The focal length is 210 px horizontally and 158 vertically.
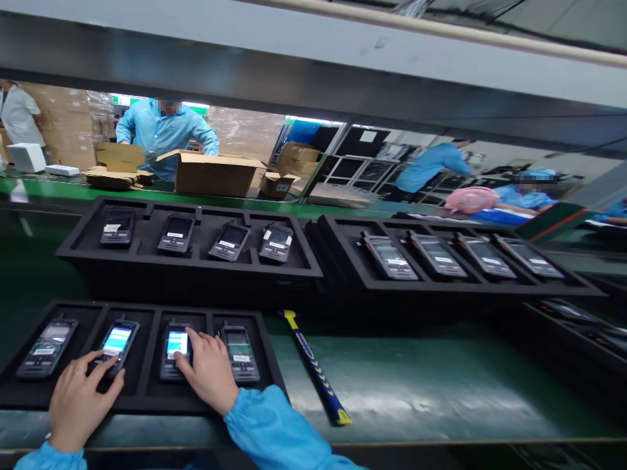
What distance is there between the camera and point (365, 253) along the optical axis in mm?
546

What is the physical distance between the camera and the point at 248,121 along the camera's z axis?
9.918 feet

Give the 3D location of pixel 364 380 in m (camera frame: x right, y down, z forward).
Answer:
(0.088, 0.388, 0.545)

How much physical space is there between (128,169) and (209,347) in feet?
4.486

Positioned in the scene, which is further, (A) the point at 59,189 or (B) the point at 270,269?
(A) the point at 59,189

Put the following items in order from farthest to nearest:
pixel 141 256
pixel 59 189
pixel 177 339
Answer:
1. pixel 59 189
2. pixel 177 339
3. pixel 141 256

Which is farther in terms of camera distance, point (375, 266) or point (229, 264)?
point (375, 266)

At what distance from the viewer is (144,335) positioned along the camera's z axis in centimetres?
32.3

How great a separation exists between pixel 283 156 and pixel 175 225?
4352mm

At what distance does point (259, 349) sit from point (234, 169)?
111.7cm

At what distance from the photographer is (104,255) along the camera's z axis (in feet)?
0.794

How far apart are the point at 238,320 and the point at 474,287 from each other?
461 mm

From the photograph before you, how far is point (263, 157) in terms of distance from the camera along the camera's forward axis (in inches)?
133.68

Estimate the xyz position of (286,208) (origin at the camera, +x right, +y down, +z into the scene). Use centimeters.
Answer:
(-16.4, -24.9, 162.6)

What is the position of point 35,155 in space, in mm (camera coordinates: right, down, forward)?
(-1626, -697, 657)

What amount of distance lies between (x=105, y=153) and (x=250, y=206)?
3.627 ft

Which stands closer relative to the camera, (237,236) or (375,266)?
(237,236)

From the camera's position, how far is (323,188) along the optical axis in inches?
72.83

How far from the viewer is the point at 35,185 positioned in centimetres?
72.2

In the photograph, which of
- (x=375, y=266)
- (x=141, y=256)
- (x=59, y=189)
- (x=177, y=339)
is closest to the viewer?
(x=141, y=256)

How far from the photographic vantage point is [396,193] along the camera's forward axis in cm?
489.1

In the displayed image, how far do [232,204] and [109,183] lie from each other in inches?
33.24

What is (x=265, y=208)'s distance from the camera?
162.1 centimetres
